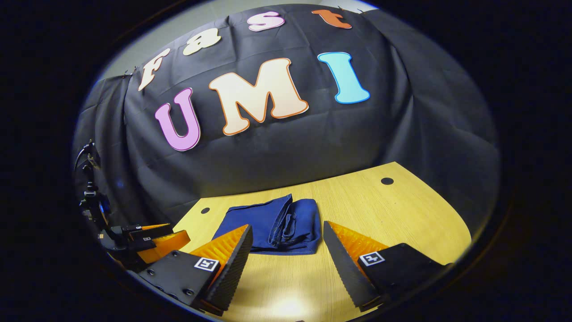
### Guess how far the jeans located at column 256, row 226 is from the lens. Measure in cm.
41.4 cm

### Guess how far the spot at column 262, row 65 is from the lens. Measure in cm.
43.3 cm

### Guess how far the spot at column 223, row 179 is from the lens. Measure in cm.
63.8 cm

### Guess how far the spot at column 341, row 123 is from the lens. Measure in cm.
54.2 cm

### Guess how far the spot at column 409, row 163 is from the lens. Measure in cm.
59.5 cm

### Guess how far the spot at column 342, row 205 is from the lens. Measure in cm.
46.5 cm

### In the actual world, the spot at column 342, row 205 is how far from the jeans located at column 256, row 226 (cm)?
30.4 cm

